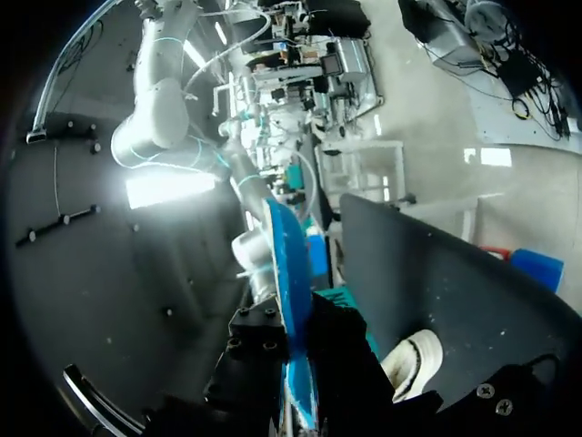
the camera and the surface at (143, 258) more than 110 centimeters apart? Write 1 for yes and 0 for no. 1
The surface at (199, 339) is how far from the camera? approx. 274 centimeters
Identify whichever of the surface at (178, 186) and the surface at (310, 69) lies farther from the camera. the surface at (178, 186)
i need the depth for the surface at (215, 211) approx. 451 centimeters
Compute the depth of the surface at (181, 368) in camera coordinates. approx. 205 centimeters
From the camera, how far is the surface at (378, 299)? approx. 44 centimeters
